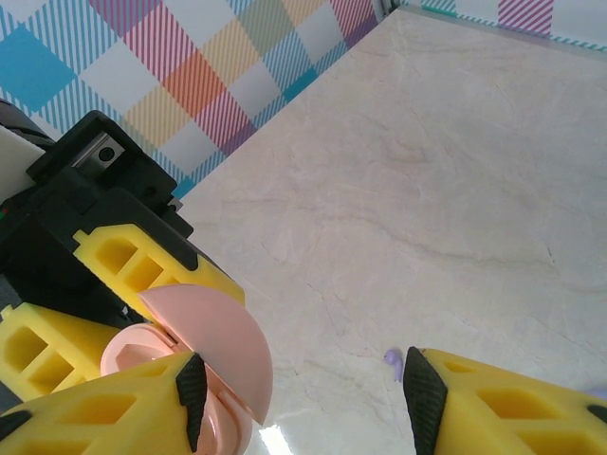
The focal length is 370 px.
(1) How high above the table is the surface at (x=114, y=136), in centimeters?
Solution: roughly 35.9cm
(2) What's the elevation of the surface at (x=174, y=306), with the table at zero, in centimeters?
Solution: roughly 34.9cm
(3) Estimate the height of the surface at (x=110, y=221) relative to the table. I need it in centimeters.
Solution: roughly 35.6cm
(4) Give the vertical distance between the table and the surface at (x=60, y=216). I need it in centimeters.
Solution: roughly 36.3cm
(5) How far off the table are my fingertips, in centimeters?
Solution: roughly 33.0cm
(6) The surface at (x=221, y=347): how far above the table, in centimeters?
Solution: roughly 33.9cm
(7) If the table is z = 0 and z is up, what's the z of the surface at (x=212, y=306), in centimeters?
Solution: roughly 34.2cm
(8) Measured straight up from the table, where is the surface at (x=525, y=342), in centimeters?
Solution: roughly 0.0cm
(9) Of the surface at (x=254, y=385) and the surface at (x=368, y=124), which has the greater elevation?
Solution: the surface at (x=254, y=385)
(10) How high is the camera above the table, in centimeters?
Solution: roughly 41.9cm
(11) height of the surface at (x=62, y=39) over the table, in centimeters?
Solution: roughly 29.5cm
